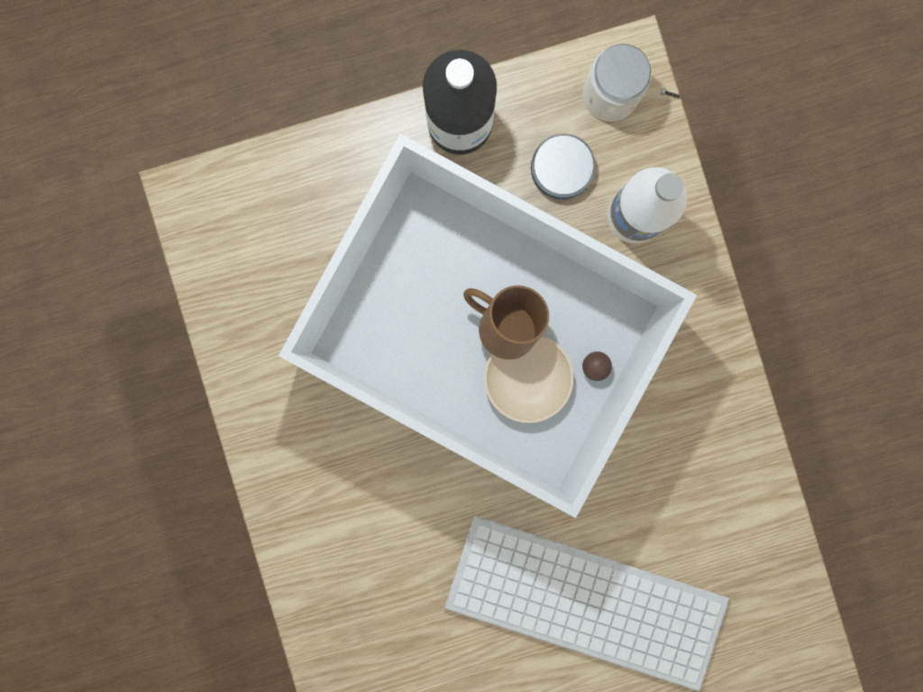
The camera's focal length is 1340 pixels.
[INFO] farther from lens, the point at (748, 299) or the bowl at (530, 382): the point at (748, 299)
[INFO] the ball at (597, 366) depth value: 5.8 ft
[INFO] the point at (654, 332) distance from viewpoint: 5.5 ft
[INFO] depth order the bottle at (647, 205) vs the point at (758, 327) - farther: the point at (758, 327)
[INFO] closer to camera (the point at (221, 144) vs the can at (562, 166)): the can at (562, 166)
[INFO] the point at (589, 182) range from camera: 5.8 ft
